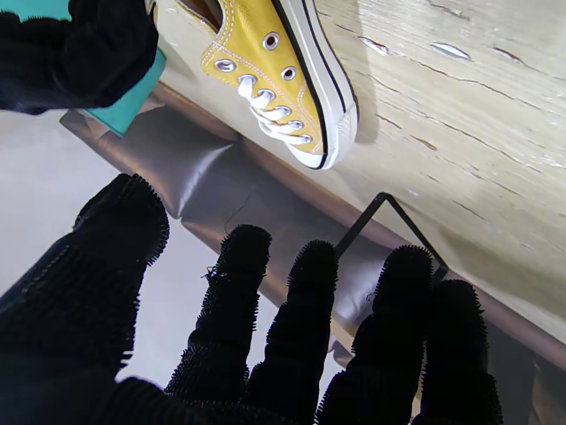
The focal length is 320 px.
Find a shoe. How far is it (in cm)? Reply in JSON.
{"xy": [268, 56], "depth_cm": 18.1}
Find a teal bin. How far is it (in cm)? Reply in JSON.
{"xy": [116, 124], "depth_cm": 52.7}
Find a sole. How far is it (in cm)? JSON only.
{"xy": [328, 83], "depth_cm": 21.4}
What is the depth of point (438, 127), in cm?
20.9
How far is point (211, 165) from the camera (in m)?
0.670
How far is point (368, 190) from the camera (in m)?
0.430
